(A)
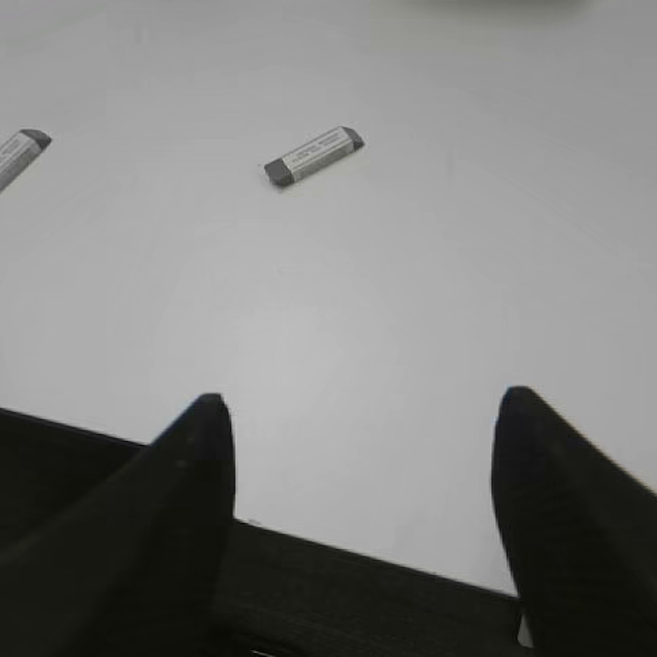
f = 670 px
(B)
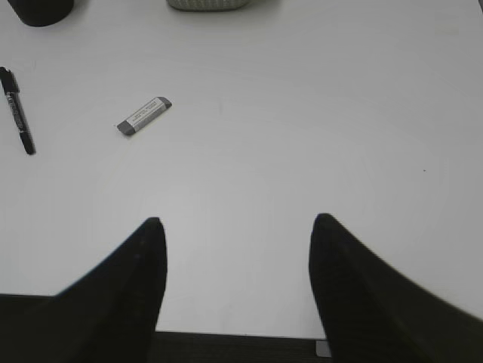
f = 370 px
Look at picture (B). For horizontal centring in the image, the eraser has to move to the right.
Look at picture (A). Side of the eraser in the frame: left.
